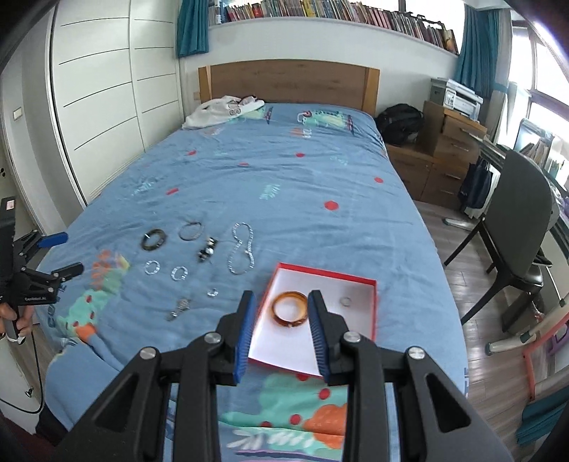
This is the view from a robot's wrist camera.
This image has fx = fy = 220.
Question: Would you say point (351, 316) or point (139, 80) is farther from the camera?
Answer: It would be point (139, 80).

Question: Tell me the distance from the viewpoint to point (319, 120). In centimeters, please.
Answer: Around 127.2cm.

Question: Would you say point (165, 361) is behind point (216, 279), depth-wise, from the camera's view?
Answer: nope

Question: How far into the scene is point (317, 275), counting from the camera in centimeters?
Answer: Its depth is about 43.5cm.

Question: Point (236, 349) is how far from the camera in centimeters?
Answer: 7.2cm from the camera.

